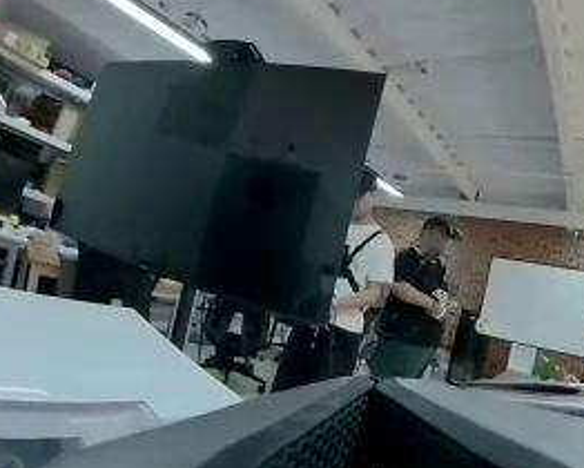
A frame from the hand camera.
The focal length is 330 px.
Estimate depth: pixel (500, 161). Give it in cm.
That's 338.7 centimeters.

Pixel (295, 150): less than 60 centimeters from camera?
No

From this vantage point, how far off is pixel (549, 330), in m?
The camera is 2.055 meters from pixel (549, 330).

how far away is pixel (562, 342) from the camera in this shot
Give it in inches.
Somewhere near 77.1 inches.

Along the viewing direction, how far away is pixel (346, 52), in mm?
The depth is 2350 millimeters.

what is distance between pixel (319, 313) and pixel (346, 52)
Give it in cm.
Somewhere around 220.3 centimeters.

